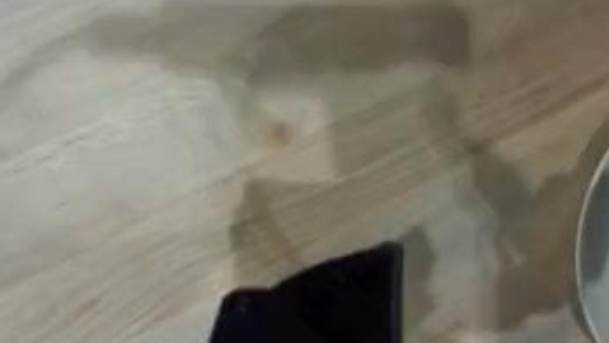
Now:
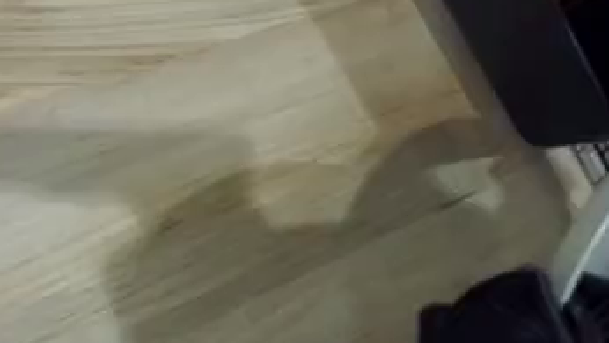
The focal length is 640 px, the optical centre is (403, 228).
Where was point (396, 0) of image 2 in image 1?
out of view
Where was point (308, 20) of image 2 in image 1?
out of view
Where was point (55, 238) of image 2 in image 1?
out of view
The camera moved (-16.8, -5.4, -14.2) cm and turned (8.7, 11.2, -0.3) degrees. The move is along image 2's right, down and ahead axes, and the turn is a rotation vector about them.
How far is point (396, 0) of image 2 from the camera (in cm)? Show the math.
Match in image 1: out of view, so can't triangulate
Estimated depth ≈ 40.4 cm
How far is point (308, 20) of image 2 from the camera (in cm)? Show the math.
Match in image 1: out of view, so can't triangulate
Estimated depth ≈ 37.9 cm
